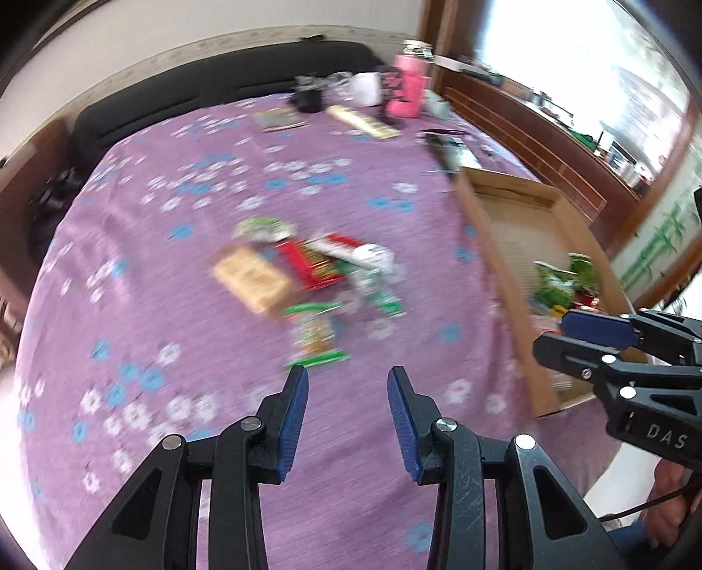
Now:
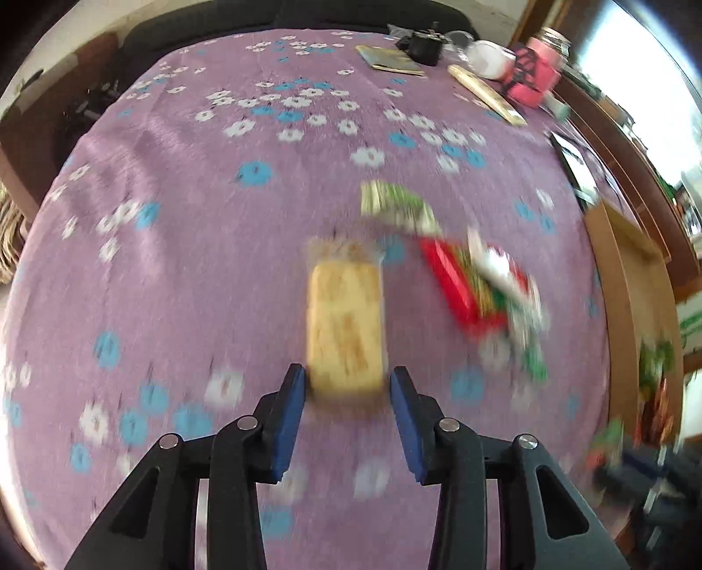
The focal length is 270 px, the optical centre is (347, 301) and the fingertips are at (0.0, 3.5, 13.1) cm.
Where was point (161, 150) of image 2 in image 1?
[123, 226]
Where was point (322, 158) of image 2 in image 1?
[220, 212]
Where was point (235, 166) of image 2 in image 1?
[170, 230]
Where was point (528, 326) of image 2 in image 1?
[368, 277]
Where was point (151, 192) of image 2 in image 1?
[119, 254]
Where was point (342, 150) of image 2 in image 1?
[233, 203]
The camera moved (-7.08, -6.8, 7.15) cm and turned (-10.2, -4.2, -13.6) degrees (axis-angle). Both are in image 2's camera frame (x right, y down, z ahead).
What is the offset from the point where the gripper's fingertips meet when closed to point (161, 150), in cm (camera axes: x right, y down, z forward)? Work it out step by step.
Same point in image 1: (123, 226)
Lens distortion: too large to triangulate
Depth by eye ≈ 16.6 cm
Right of the camera ≈ -16.2 cm
Down from the camera ≈ -13.2 cm
Offset = (right, down, depth) - fingertips = (-16.2, -13.2, 16.6) - (0.0, 3.5, 13.1) = (-16.2, -16.7, 3.5) cm
Would closing now pinch that exact spot? no
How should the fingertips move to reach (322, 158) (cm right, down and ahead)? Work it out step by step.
Same point in image 1: (220, 212)
Lens distortion: too large to triangulate
Depth by eye ≈ 17.8 cm
Right of the camera ≈ -1.8 cm
Down from the camera ≈ -10.5 cm
Offset = (right, down, depth) - fingertips = (-1.8, -10.5, 17.8) - (0.0, 3.5, 13.1) = (-1.8, -14.0, 4.7) cm
Would closing now pinch that exact spot? no
